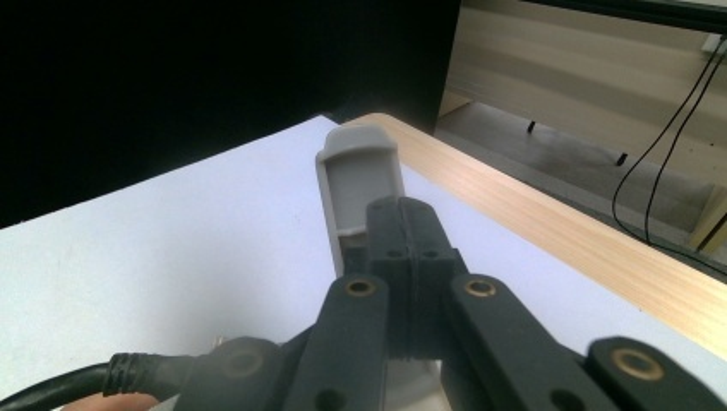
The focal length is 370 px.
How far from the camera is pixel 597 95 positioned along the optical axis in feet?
3.86

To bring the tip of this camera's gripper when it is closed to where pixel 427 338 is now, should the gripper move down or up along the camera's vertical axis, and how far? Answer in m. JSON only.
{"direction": "down", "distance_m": 0.023}

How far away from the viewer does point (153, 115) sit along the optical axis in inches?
24.63

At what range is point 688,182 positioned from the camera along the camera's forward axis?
1.47 metres

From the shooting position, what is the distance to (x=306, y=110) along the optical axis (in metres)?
0.87

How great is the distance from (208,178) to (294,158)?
0.306 ft

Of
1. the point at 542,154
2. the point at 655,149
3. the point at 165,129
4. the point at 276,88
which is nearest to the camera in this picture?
the point at 165,129

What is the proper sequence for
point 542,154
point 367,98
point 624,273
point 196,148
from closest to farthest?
point 624,273 < point 196,148 < point 367,98 < point 542,154

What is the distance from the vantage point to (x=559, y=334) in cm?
25.1

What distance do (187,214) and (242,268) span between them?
0.09m

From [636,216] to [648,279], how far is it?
1.26 meters

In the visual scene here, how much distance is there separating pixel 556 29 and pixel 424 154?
40.08 inches

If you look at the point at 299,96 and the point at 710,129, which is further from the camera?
the point at 710,129

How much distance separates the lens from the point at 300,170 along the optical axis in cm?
40.2

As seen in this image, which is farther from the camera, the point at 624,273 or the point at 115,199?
the point at 115,199

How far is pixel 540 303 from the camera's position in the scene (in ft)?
0.89

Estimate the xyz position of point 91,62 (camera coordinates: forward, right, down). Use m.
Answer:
(0.531, -0.389, -0.205)

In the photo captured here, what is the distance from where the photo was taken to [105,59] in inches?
21.30

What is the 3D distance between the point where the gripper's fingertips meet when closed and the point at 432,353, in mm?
41

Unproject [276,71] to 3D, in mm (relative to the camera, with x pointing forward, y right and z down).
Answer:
(760, -176, -274)

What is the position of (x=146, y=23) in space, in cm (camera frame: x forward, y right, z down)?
(55.7, -32.6, -27.5)

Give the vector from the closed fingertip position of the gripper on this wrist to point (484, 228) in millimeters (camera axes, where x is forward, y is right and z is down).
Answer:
(218, 99, 14)

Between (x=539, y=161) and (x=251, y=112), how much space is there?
134.2 cm

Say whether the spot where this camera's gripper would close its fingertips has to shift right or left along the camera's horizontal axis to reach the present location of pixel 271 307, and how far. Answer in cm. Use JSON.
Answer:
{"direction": "left", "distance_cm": 7.5}

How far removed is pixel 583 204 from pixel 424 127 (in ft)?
2.27

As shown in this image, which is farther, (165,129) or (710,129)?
(710,129)

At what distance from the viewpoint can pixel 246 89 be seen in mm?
731
